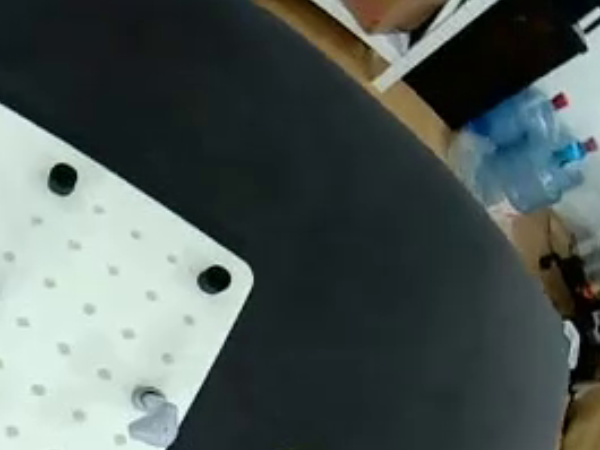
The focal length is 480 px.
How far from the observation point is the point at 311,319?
24.8cm

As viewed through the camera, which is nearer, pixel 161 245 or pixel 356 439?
pixel 161 245

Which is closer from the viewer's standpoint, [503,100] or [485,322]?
[485,322]

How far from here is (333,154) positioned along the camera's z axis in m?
0.30

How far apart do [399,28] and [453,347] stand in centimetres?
149.9

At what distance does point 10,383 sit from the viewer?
0.15 metres

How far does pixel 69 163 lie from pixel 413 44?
164.0 cm

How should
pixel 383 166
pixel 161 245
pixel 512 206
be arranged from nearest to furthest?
1. pixel 161 245
2. pixel 383 166
3. pixel 512 206

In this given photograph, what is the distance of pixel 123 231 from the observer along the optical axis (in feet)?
0.65

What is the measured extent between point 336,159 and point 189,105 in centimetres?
9.7

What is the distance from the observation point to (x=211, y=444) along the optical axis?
19.6cm

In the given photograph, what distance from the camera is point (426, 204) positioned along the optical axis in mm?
338

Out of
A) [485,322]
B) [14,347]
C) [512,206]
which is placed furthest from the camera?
[512,206]

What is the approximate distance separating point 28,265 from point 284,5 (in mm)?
1596

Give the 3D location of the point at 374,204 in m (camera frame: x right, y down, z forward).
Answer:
(0.048, -0.014, 0.304)

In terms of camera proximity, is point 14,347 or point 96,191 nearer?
point 14,347

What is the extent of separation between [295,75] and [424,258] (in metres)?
0.14

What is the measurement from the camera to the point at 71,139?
8.05 inches

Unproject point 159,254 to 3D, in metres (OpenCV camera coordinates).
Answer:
(-0.062, 0.013, 0.204)

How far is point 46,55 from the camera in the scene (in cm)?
21.3

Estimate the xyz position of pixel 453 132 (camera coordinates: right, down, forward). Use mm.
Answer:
(641, -375, 1845)

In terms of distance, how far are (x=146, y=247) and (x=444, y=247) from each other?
0.22 metres

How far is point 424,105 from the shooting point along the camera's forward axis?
1.80 m
